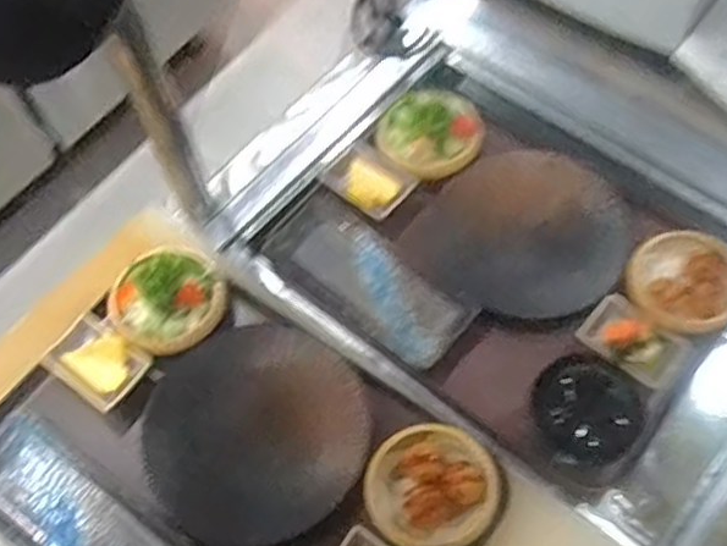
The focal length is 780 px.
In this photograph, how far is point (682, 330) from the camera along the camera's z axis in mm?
708

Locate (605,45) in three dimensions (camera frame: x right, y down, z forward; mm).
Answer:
(597, -556, 1943)

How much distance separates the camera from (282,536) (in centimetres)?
63.7

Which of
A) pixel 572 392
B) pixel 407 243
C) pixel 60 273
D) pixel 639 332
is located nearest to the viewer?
pixel 572 392

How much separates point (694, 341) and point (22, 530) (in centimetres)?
61.6

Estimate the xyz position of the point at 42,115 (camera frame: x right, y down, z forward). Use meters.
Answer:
(-0.651, -0.316, 1.618)

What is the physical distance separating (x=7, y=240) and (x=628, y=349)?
141.4cm

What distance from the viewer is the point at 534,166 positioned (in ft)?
2.72

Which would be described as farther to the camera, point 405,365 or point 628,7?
point 628,7

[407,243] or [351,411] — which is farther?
[407,243]

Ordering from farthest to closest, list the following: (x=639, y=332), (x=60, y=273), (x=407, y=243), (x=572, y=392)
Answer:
(x=60, y=273)
(x=407, y=243)
(x=639, y=332)
(x=572, y=392)

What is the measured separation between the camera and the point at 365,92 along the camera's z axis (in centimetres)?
90.5

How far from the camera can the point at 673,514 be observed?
0.67 metres

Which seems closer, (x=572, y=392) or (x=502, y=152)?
(x=572, y=392)

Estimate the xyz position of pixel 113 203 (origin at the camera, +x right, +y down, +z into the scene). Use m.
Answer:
(-0.582, -0.159, 1.837)

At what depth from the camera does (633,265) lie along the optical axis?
0.75 m

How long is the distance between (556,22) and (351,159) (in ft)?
4.56

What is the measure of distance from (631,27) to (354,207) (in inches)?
51.61

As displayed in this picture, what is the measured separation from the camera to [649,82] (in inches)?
73.48

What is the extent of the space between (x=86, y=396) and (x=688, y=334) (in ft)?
1.80

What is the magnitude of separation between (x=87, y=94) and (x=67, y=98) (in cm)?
3.9

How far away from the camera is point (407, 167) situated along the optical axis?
82.1 cm

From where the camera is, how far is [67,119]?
1.65m
